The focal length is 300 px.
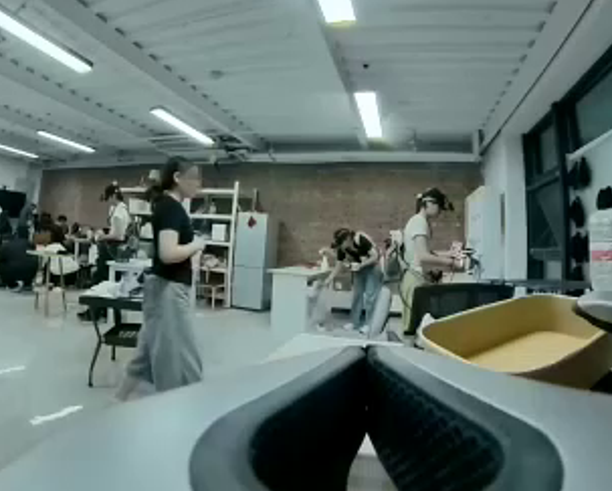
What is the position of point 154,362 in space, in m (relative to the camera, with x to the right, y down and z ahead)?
(-1.015, 0.786, 1.983)

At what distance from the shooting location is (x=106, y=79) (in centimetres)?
421.6

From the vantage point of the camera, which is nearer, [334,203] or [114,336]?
[114,336]

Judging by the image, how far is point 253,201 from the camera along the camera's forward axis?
694.1cm

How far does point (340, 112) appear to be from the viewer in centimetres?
483.3

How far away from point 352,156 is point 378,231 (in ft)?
5.443

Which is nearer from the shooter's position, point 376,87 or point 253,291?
point 376,87

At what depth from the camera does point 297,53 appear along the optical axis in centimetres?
328.6

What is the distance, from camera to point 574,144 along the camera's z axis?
8.887 feet

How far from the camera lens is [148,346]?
6.773 feet

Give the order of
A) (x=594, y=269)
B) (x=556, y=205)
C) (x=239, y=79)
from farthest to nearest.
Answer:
(x=239, y=79) > (x=556, y=205) > (x=594, y=269)

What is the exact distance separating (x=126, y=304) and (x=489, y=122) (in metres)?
5.656

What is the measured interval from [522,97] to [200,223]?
654.9cm

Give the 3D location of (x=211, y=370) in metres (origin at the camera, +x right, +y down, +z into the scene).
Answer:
(-1.040, 1.354, 3.286)

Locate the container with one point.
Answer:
[516, 342]

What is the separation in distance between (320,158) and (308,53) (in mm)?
3084

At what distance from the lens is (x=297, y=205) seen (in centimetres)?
670.1

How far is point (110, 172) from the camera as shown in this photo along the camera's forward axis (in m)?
7.556
